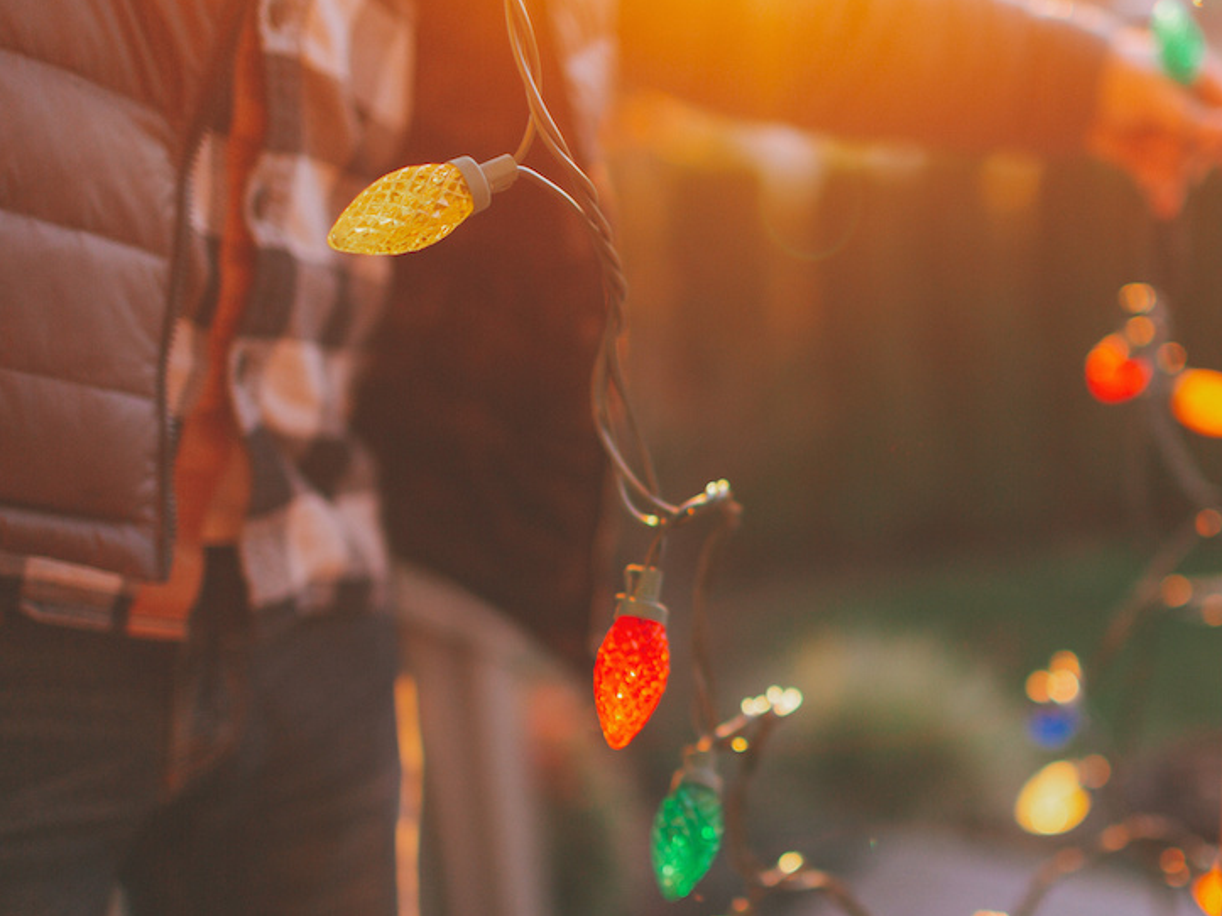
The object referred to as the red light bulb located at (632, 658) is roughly 2 inches long.
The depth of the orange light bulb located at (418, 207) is 20 inches.
